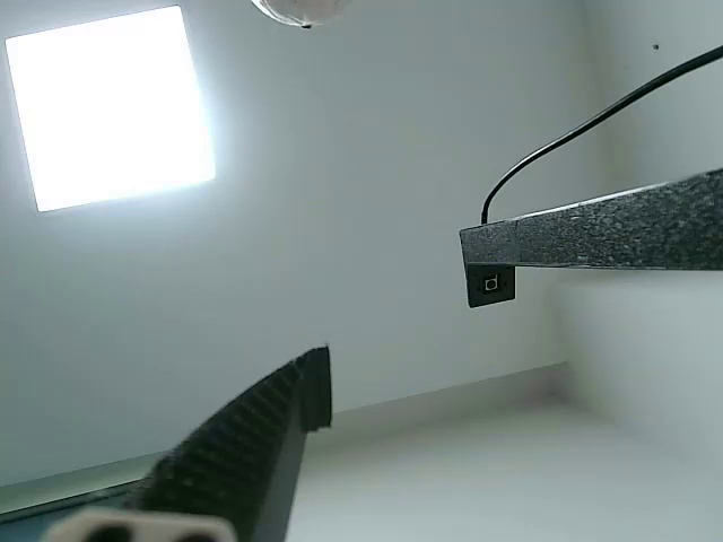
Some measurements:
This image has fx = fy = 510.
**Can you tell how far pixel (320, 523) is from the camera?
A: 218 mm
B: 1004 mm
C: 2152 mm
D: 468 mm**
B

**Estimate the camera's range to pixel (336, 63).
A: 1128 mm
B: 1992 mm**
A

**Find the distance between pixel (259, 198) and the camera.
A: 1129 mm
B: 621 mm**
A

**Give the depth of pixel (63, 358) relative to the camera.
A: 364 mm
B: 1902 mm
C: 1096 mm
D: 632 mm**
C

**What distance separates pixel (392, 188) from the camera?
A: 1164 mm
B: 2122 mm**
A

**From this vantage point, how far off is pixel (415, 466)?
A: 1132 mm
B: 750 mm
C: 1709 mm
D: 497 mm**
A

